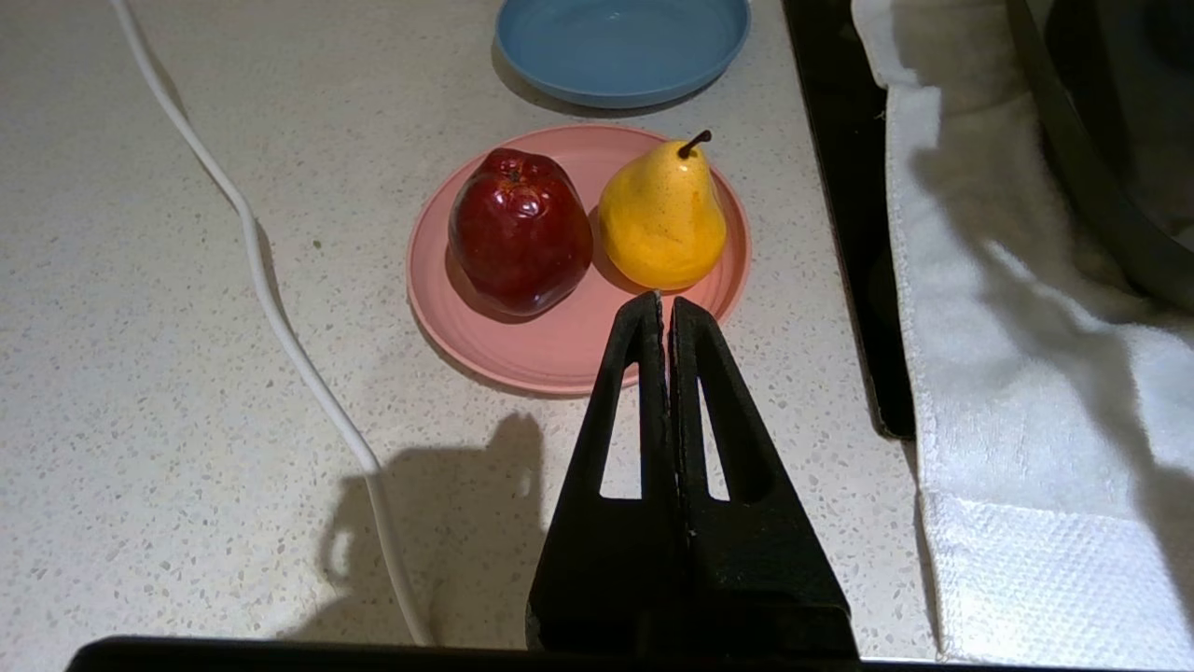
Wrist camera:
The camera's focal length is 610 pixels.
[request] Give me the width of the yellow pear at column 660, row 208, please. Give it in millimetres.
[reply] approx. 62 mm
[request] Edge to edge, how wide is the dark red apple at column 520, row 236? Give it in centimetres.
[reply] approx. 6.6 cm
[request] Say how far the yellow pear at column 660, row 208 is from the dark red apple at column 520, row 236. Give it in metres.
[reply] approx. 0.069 m
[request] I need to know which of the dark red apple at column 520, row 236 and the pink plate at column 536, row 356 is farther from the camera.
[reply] the pink plate
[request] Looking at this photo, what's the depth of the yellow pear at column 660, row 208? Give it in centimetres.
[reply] approx. 29.3 cm
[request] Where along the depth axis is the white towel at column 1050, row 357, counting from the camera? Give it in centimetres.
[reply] approx. 30.6 cm
